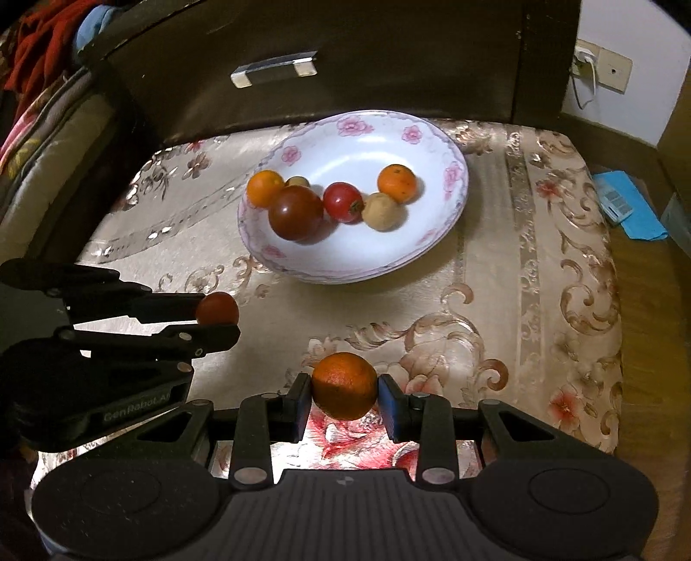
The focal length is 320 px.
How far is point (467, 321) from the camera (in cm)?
19.9
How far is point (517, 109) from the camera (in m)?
0.23
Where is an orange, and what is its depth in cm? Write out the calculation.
Pixel: (344, 385)
Edge pixels: (344, 352), (344, 420)
Size in the image = 420 - 352 = 68 px
Physical size ~ 3.0 cm
Depth = focal length * physical size / size in the image = 320 * 3.0 / 68 = 14.1 cm
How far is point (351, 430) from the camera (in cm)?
18.9
